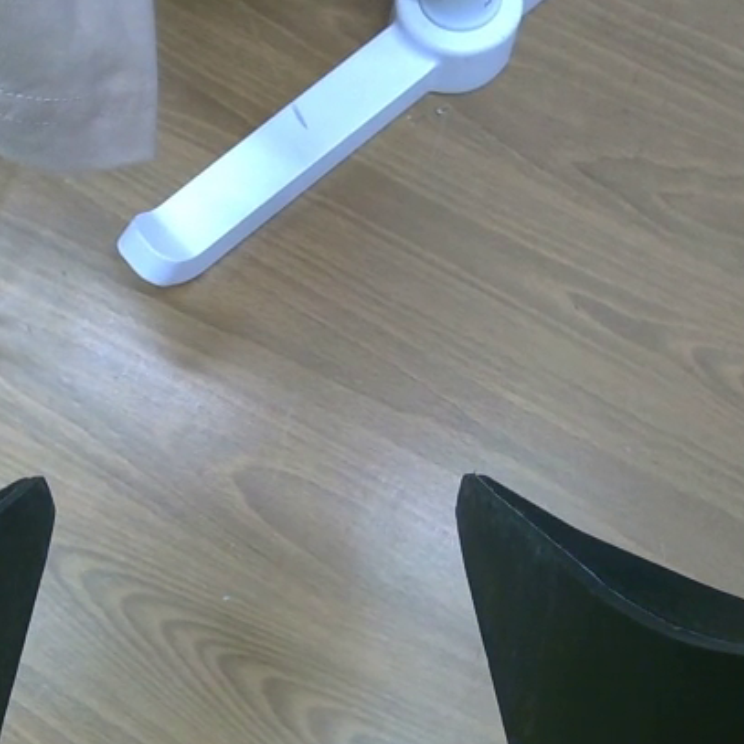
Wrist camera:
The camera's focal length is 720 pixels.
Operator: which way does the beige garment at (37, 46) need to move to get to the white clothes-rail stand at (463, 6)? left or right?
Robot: Right.
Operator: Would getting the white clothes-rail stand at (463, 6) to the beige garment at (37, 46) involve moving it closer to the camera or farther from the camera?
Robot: Closer.
